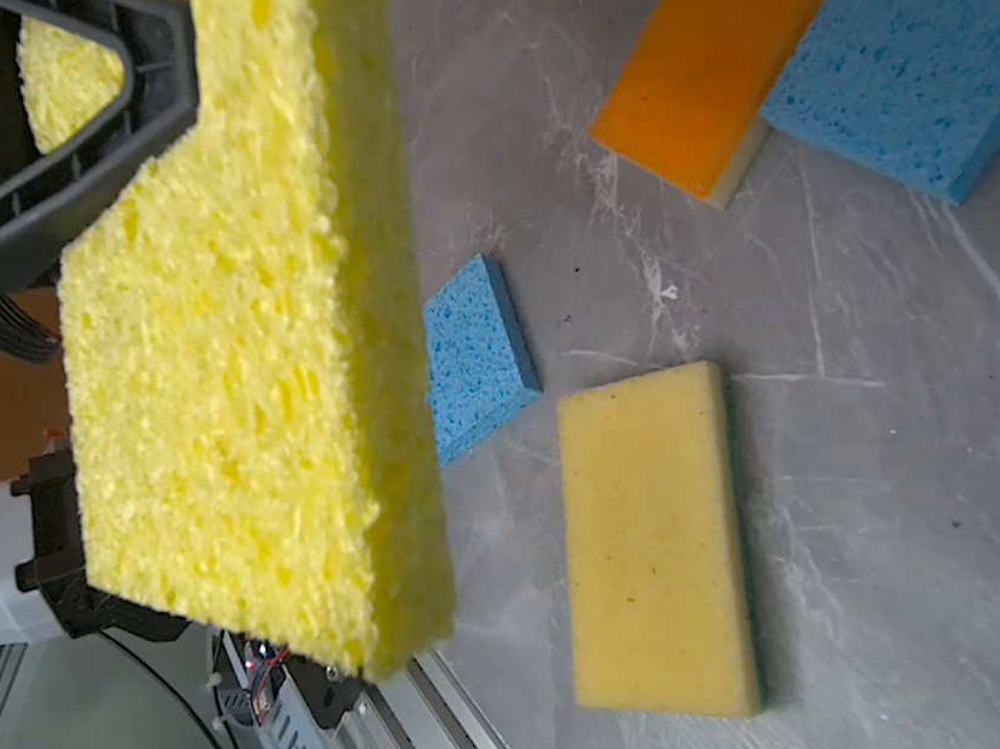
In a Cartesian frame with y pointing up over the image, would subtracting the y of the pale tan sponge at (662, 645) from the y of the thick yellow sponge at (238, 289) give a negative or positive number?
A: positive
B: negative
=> A
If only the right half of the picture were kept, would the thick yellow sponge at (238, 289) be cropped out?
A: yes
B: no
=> A
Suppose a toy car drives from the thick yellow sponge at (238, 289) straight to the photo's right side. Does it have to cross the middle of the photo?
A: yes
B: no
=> A
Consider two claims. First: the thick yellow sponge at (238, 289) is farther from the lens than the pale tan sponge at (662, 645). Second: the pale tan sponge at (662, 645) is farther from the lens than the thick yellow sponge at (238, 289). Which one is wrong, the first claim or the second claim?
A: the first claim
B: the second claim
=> A
